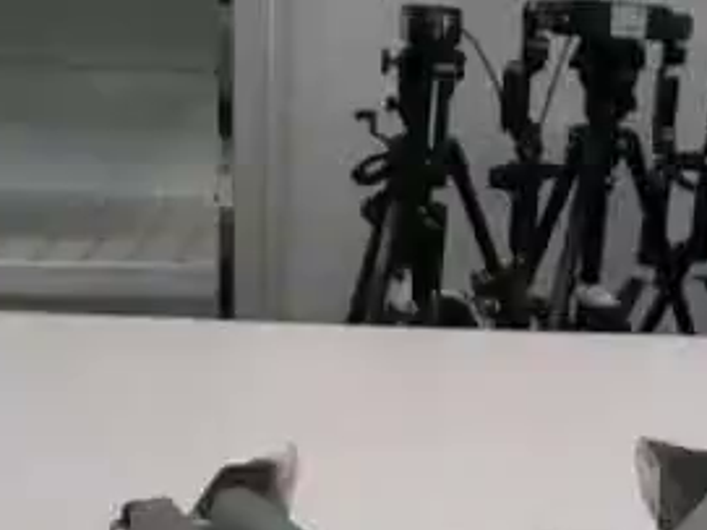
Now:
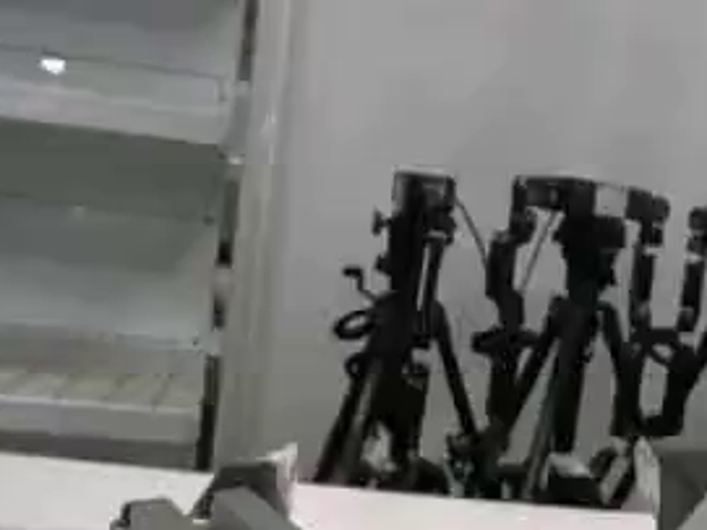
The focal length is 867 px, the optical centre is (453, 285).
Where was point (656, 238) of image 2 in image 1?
[679, 58]
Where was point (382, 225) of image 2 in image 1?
[390, 64]
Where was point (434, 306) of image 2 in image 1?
[447, 143]
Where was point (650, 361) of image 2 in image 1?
[677, 187]
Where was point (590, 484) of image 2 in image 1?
[619, 314]
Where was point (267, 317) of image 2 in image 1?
[287, 168]
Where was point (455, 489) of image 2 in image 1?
[483, 323]
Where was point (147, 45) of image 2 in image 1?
out of view
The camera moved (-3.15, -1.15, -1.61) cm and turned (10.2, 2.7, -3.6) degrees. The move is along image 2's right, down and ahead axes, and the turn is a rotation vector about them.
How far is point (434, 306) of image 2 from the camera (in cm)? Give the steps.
Same point in image 1: (447, 143)
Lens distortion: small
Corrected for the turn = (447, 143) rotated by (-10.2, -2.7, 3.6) degrees = (410, 297)
Shift in x = 410 − 434 = -24 px
Pixels from centre = 410 − 453 = -43 px
Depth = (focal length × move right − pixels from centre × move ahead) / shift = (867 × (-3.15) − (-43) × (-1.61)) / (-24) = (-2731.05 − 69.23) / (-24) = -2800.28 / (-24) = 116.7 cm
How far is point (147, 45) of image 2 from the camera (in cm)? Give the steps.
Same point in image 1: out of view, so can't triangulate
Estimated depth ≈ 139.9 cm
